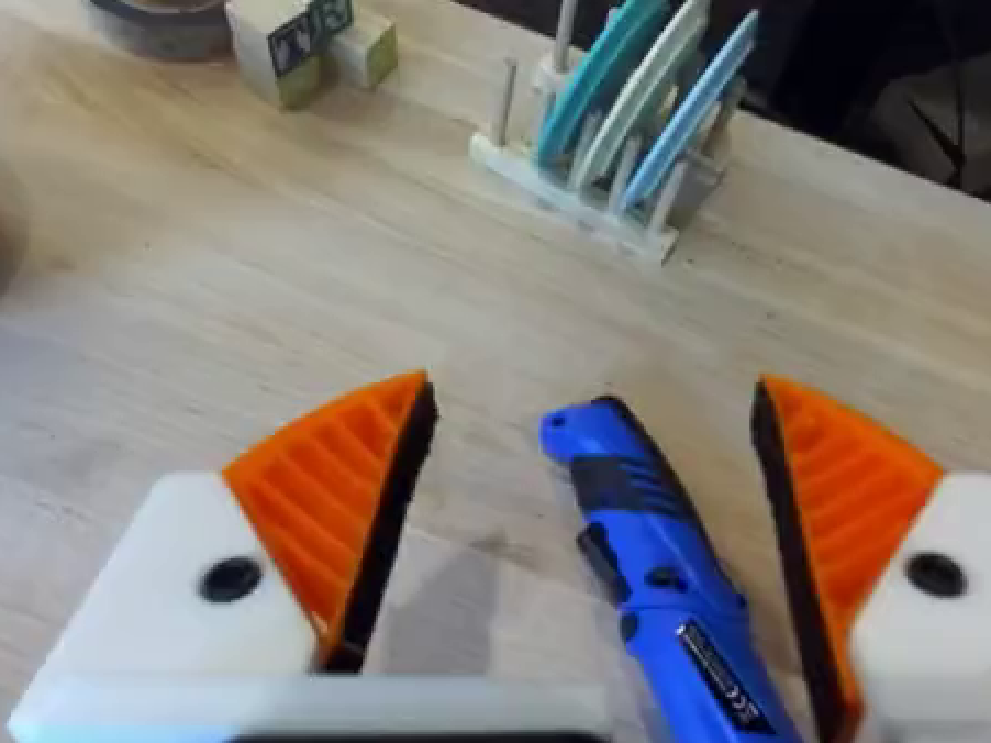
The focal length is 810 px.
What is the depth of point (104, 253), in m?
0.407
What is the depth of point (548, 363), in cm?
41.2
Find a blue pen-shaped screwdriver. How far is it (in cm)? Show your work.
Location: (669, 592)
Endpoints: (620, 627), (728, 580)
Apparent size = √((728 − 620)² + (627 − 580)²) = 118 px
True size ≈ 5.0 cm
Depth = focal length × true size ÷ apparent size = 810 × 5.0 ÷ 118 = 34.3 cm
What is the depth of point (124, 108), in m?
0.448
